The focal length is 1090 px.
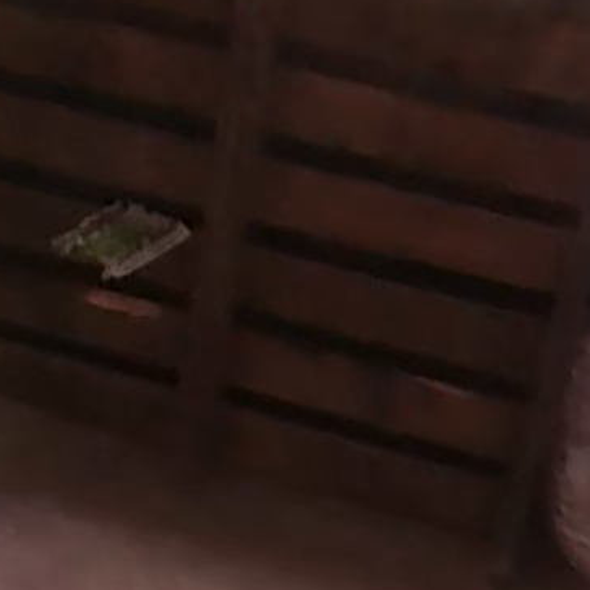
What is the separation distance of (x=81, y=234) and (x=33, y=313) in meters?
0.138

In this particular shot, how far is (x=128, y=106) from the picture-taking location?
4.799 ft

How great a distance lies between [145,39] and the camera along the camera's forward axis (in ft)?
4.709

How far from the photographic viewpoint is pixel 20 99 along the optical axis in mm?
1477

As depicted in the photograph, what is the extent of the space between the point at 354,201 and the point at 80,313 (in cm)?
42.3

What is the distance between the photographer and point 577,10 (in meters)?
1.353

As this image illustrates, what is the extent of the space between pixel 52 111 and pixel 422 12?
50.8 cm

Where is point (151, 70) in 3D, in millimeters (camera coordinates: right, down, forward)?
(-187, -293, 1438)

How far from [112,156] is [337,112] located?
31.5 cm

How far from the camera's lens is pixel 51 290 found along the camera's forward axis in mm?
1551

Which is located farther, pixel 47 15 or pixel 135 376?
pixel 135 376

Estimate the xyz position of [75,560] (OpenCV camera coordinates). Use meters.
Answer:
(-0.296, 0.358, 1.468)

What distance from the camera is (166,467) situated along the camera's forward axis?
4.993 ft

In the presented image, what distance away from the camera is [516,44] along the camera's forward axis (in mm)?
1393

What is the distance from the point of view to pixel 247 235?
1.503 meters

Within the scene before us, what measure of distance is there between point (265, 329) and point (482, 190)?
1.182 feet

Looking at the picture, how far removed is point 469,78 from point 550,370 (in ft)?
1.288

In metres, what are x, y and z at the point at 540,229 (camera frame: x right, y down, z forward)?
(0.310, -0.083, 1.364)

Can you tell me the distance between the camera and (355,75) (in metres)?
1.421

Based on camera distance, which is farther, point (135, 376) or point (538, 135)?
point (135, 376)
